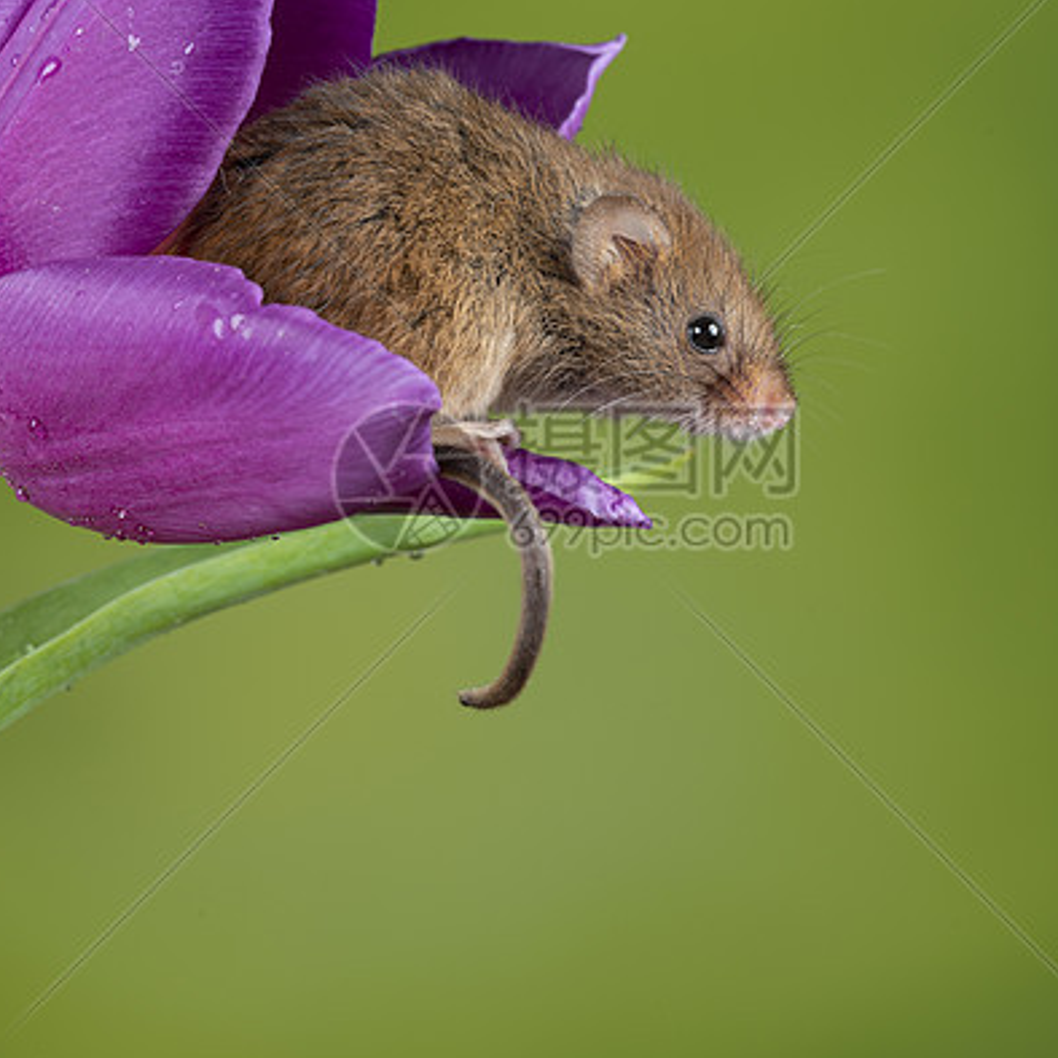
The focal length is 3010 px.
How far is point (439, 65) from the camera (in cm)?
28.2
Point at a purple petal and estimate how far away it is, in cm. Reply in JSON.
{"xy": [178, 398], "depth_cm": 23.2}
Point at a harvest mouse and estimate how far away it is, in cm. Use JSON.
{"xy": [492, 277], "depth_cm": 27.4}
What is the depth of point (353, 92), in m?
0.267
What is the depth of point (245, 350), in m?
0.229
